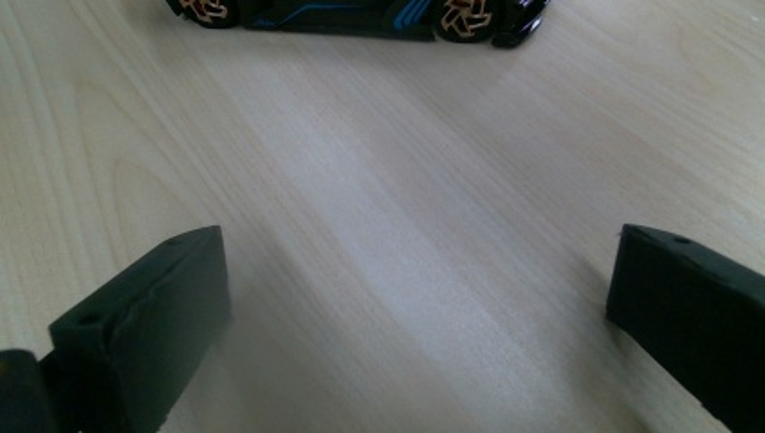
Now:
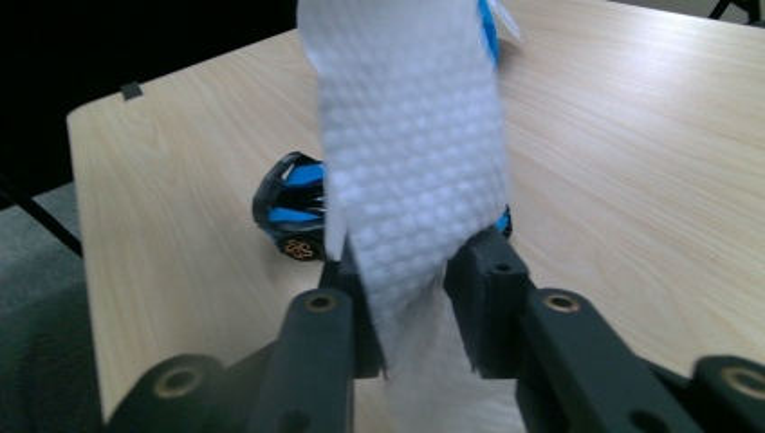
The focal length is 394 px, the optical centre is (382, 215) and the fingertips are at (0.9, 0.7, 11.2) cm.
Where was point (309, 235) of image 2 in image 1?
out of view
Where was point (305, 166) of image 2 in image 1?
out of view
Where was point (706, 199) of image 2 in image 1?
out of view
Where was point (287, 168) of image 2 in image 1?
out of view
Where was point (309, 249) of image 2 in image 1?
[221, 3]
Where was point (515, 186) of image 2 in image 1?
out of view
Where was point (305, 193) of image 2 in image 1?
out of view
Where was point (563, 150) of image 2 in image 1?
out of view
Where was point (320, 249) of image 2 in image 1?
[243, 5]
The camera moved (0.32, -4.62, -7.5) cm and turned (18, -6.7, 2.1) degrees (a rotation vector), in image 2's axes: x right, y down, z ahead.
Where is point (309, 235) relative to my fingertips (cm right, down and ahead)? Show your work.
In image 1: out of view, so can't triangulate
Estimated depth ≈ 22.6 cm
Right of the camera = (x - centre x) * depth / focal length = (309 - 382) * 22.6 / 394 = -4.2 cm
Down from the camera = (y - centre y) * depth / focal length = (235 - 215) * 22.6 / 394 = 1.1 cm
From the fingertips = (right, down, depth) - fingertips = (-4.2, 1.1, 22.6) - (0.9, 0.7, 11.2) = (-5.1, 0.4, 11.4) cm
Between the fingers? no
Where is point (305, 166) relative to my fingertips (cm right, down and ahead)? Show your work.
In image 1: out of view, so can't triangulate
Estimated depth ≈ 26.1 cm
Right of the camera = (x - centre x) * depth / focal length = (305 - 382) * 26.1 / 394 = -5.1 cm
Down from the camera = (y - centre y) * depth / focal length = (166 - 215) * 26.1 / 394 = -3.2 cm
From the fingertips = (right, down, depth) - fingertips = (-5.1, -3.2, 26.1) - (0.9, 0.7, 11.2) = (-6.0, -3.9, 14.9) cm
Between the fingers? no
